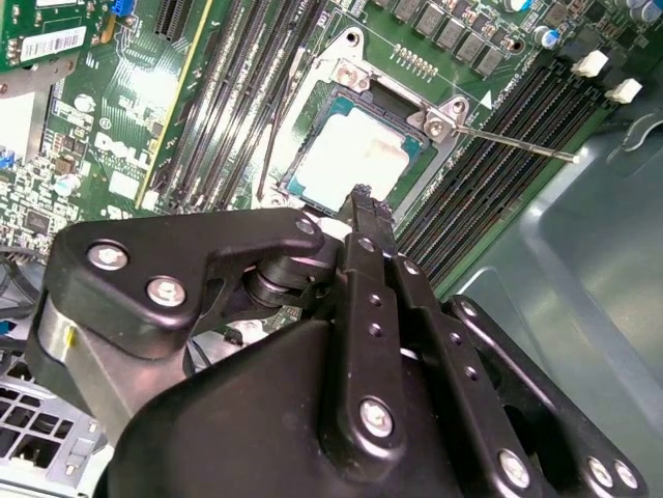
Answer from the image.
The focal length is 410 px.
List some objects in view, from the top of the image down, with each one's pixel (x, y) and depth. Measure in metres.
black RAM slot: [301, 30], 0.168 m
black RAM slot: [276, 33], 0.169 m
green expansion card: [166, 106], 0.187 m
black RAM slot: [549, 106], 0.181 m
black RAM slot: [183, 165], 0.197 m
black RAM slot: [189, 186], 0.203 m

